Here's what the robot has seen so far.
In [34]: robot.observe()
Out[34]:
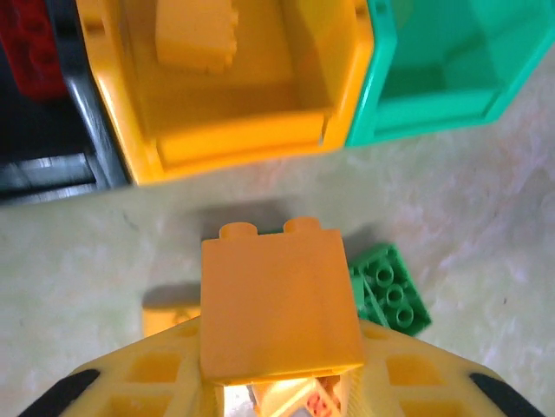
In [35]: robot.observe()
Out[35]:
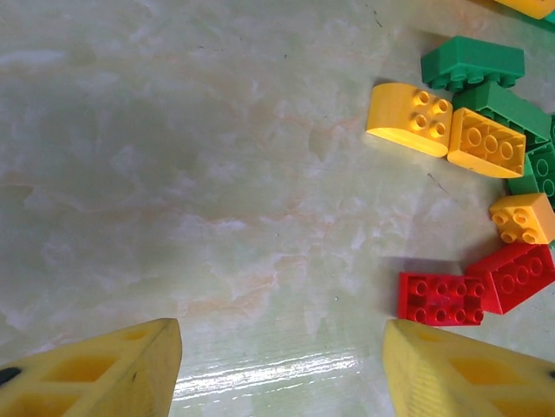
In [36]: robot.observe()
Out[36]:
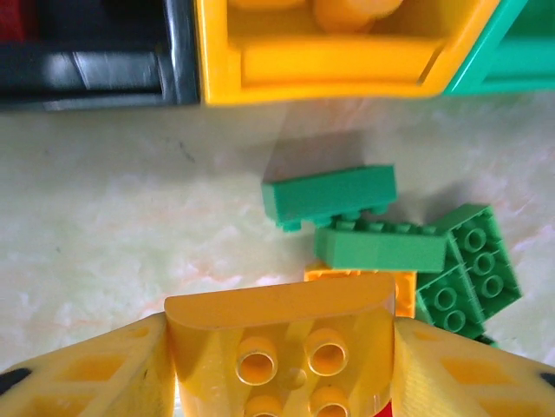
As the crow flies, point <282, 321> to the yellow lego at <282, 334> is 0.003 metres.
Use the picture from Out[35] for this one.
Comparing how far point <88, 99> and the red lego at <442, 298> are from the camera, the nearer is point <88, 99>.
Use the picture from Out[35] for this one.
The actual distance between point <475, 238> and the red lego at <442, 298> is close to 0.068 metres.
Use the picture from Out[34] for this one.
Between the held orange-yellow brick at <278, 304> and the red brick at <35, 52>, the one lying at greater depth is the red brick.
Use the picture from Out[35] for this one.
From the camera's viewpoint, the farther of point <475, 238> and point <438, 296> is point <475, 238>.
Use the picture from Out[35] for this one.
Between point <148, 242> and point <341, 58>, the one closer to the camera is point <148, 242>.
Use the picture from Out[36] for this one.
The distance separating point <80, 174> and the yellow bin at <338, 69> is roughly 0.134 metres.
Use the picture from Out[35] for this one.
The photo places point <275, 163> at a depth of 0.200 metres.
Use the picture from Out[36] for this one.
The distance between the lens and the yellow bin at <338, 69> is 0.152 metres.
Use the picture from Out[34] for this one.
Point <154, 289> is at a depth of 0.208 metres.
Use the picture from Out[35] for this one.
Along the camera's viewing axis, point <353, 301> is 0.212 metres out.
